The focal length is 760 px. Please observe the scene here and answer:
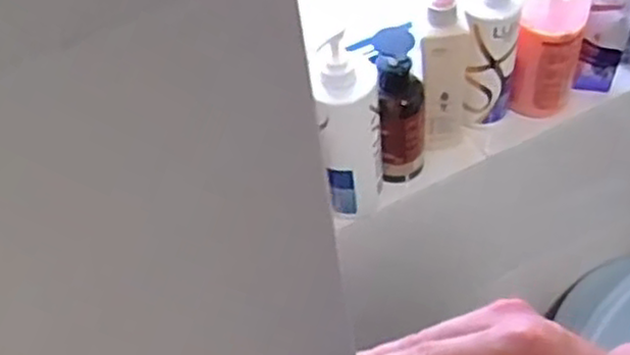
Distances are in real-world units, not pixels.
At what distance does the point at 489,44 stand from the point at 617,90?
0.773ft

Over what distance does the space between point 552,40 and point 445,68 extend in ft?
0.407

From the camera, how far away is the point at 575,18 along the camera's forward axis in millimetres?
861

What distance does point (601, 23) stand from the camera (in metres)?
0.861

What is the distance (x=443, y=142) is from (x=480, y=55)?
116 millimetres

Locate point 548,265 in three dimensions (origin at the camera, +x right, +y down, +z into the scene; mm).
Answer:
(436, 162, 1353)

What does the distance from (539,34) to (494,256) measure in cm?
61.1

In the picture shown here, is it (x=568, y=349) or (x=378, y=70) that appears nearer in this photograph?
(x=568, y=349)

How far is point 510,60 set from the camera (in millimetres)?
855

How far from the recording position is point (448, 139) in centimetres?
88.7

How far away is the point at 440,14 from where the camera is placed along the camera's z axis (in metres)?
0.762

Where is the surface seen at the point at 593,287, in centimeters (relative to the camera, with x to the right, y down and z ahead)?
(45.3, 17.6, 117.4)

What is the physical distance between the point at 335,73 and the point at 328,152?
0.309ft

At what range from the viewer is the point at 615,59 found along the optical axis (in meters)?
0.901

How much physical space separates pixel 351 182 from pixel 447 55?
0.556ft

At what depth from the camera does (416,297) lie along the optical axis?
138.0 cm

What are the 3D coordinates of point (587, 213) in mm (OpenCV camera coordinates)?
(488, 64, 1299)

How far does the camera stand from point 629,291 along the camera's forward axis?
115.5 cm

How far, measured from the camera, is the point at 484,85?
0.866 meters
